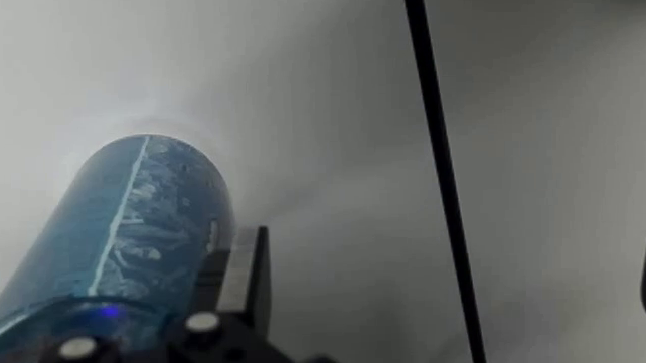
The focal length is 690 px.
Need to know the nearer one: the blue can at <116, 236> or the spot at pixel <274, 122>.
The blue can at <116, 236>

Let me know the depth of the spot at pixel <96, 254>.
0.157 metres

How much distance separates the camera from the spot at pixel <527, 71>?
0.296 metres

